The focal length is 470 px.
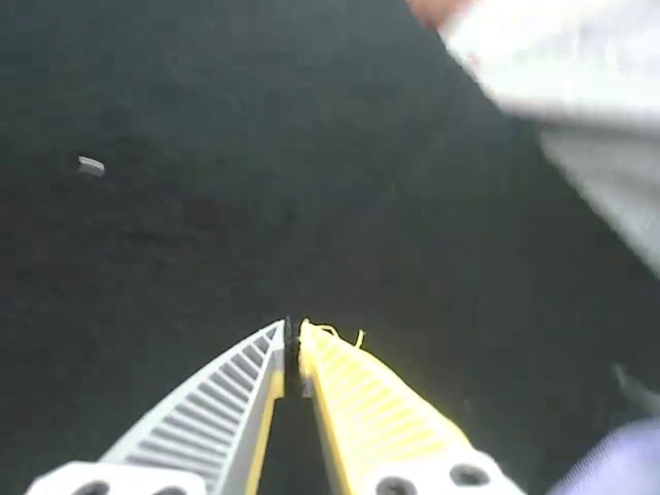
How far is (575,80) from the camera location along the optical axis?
0.356 m

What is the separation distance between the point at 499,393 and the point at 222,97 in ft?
0.677

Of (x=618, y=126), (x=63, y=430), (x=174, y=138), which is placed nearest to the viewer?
(x=63, y=430)

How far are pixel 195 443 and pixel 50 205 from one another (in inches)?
5.16

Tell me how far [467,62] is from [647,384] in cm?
26.7

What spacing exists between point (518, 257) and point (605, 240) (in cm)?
10.0

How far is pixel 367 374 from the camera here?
0.115m

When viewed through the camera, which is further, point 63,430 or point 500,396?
point 500,396

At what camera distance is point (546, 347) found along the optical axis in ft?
0.891

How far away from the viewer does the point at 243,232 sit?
21.1cm

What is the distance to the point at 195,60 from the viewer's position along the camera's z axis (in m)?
0.233

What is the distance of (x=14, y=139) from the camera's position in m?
0.180

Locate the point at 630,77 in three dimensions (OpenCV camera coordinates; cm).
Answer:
(22.4, -12.0, 33.8)

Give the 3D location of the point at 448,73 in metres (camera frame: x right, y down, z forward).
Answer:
(0.090, -0.119, 0.330)

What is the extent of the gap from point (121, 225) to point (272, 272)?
6.5cm

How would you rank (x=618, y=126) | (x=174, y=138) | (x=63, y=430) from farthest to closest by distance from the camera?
1. (x=618, y=126)
2. (x=174, y=138)
3. (x=63, y=430)

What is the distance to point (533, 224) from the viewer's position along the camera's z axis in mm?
310

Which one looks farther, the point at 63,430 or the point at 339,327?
the point at 339,327

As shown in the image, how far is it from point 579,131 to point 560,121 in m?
0.022

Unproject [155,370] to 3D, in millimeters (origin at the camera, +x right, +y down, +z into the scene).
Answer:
(-61, 47, 173)

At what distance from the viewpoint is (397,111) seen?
0.290m

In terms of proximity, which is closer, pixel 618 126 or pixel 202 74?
pixel 202 74

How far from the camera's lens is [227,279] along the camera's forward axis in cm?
19.9
